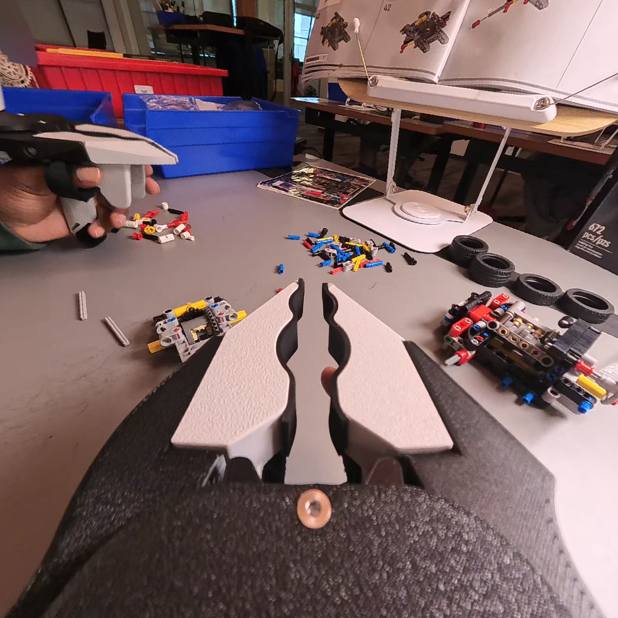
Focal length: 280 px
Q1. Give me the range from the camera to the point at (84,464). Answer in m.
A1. It's about 0.159m away.

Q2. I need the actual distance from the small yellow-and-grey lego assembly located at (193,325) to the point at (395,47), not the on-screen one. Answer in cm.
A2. Straight line: 40.2cm.

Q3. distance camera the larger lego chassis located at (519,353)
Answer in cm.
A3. It's 21.1cm away.

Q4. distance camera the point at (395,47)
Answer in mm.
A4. It's about 342mm away.

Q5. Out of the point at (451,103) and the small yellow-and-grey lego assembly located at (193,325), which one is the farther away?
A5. The point at (451,103), I'd say.

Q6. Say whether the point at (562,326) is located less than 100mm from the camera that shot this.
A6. No.

